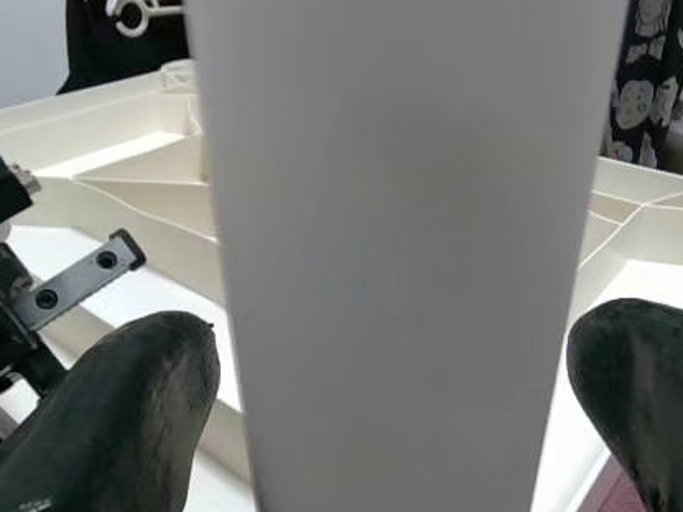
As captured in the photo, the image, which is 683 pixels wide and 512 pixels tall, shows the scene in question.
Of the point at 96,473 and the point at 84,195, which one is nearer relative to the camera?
the point at 96,473

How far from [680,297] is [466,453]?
29.7 centimetres

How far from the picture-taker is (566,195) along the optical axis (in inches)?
2.68

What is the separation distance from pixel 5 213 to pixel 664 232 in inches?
12.99

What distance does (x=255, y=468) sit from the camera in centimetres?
8.6

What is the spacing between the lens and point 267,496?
0.281 feet

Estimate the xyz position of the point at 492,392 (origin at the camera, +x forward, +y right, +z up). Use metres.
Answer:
(0.077, 0.018, -0.016)

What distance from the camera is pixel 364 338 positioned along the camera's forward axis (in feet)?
0.228

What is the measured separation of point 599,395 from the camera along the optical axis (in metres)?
0.091

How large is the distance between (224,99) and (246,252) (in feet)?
0.053

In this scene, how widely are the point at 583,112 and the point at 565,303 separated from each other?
23 millimetres

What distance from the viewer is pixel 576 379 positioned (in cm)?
9.6

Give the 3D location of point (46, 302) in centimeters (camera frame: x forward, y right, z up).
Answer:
(16.7, -7.3, -1.1)

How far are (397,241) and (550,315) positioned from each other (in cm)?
2.3

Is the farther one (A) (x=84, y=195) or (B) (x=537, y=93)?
(A) (x=84, y=195)

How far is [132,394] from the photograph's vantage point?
0.073 metres

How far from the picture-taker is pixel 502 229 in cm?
6.6

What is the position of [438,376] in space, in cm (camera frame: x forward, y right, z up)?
(7.3, 1.1, -1.3)

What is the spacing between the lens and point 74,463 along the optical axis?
61 mm

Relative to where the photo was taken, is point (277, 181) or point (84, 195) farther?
point (84, 195)
